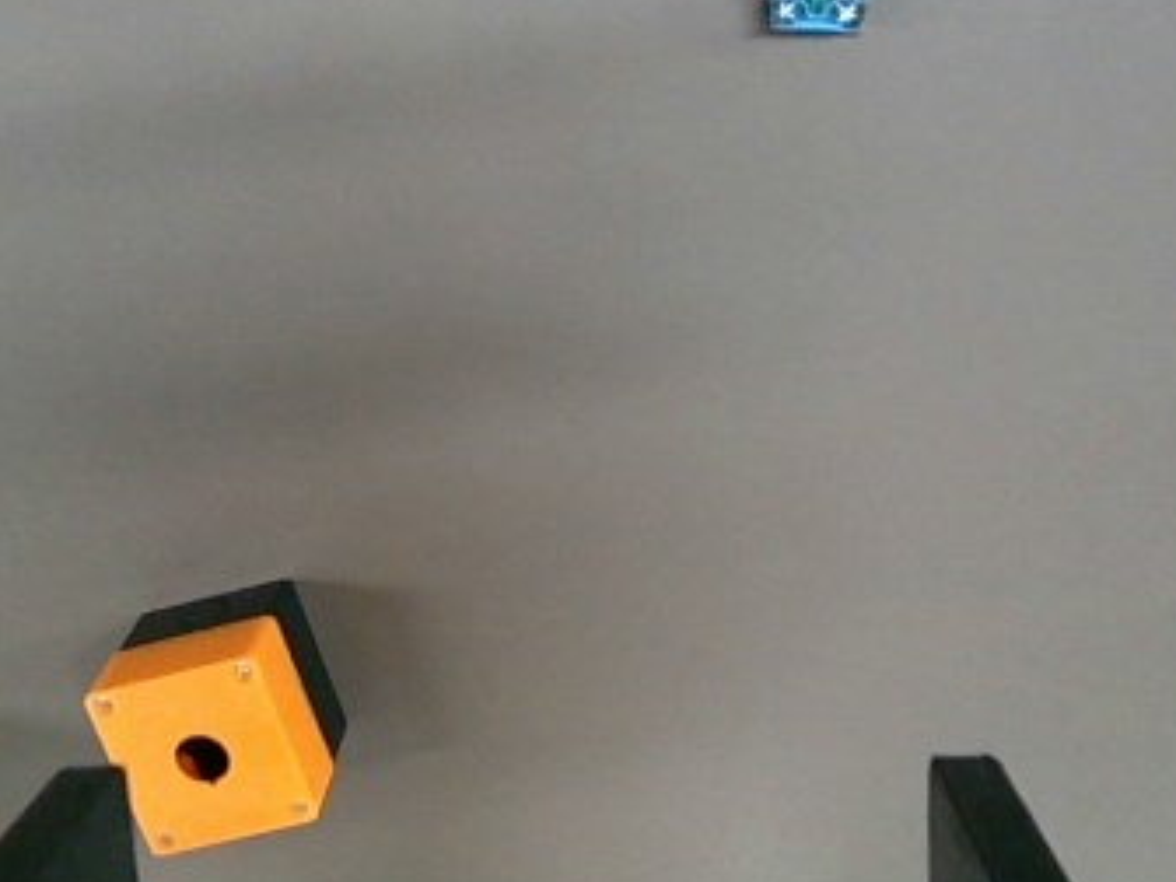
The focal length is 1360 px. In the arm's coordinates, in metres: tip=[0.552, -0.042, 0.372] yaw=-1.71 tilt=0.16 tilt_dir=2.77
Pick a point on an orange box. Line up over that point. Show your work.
Orange box: at (218, 715)
Where the gripper would land: (618, 186)
Offset right in the picture ≈ -0.155 m
Offset up in the picture ≈ -0.197 m
Picture right, in the arm's axes = (cos(yaw), sin(yaw)) = (cos(-1.71), sin(-1.71)) = (-0.139, -0.990)
Picture up, in the arm's axes = (-sin(yaw), cos(yaw)) = (0.990, -0.139)
Move = offset right · picture right + offset up · picture up = -0.155 · (-0.139, -0.990) + (-0.197) · (0.990, -0.139) = (-0.173, 0.181) m
New position = tip + move = (0.552, -0.042) + (-0.173, 0.181) = (0.379, 0.139) m
Distance to move = √((-0.173)² + 0.181²) = 0.250 m
Already lined up (within 0.02 m)? 0.250 ≥ 0.02, so no
